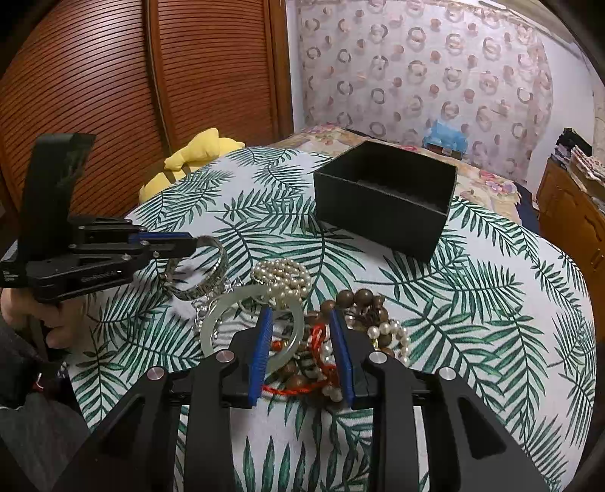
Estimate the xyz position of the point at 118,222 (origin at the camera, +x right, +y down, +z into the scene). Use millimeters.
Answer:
(-169, -31, 165)

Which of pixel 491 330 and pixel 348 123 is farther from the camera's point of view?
pixel 348 123

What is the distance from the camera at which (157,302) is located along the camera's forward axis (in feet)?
0.61

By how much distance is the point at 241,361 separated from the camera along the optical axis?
0.258 feet

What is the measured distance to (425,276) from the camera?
7.28 inches

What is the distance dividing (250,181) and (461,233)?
29.3 centimetres

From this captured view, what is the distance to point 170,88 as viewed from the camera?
0.64m

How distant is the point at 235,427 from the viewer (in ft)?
0.37

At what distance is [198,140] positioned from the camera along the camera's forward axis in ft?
2.05

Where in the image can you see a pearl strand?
[282,274]

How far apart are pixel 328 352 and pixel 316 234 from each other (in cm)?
13.0

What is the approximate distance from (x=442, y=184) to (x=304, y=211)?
0.573 ft

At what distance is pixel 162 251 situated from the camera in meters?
0.16

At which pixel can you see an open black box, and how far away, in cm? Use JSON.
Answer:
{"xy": [382, 223], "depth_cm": 19.8}

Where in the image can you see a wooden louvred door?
(114,76)

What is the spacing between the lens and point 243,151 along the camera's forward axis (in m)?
0.43

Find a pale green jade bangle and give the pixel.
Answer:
(212, 318)

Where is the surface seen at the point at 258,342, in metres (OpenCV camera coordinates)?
(-0.018, 0.036, 0.091)

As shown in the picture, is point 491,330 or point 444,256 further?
point 444,256

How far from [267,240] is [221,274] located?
7.8 cm
